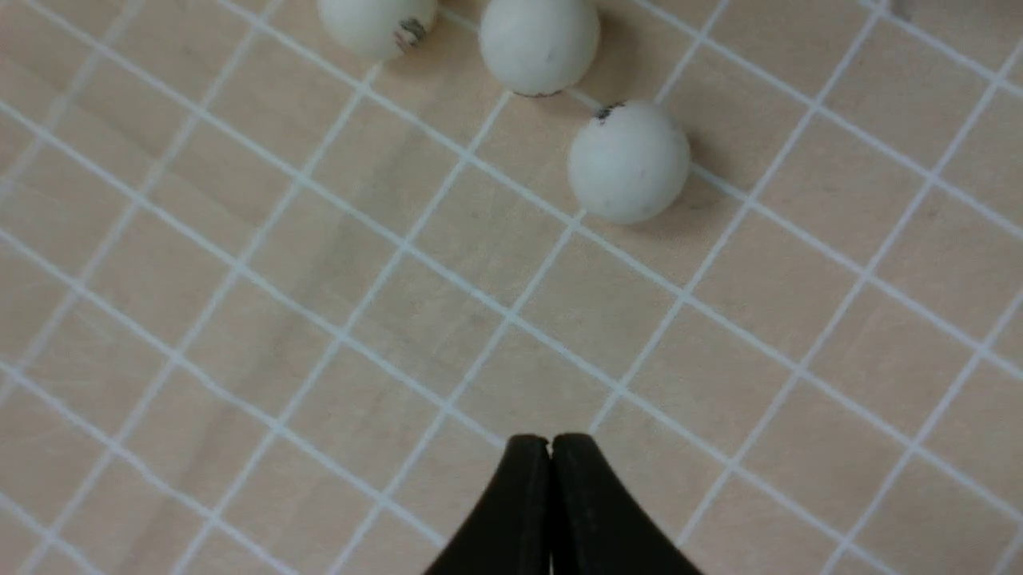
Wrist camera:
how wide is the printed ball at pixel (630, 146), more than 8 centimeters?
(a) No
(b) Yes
a
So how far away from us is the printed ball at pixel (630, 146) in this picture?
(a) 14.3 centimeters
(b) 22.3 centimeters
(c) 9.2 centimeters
b
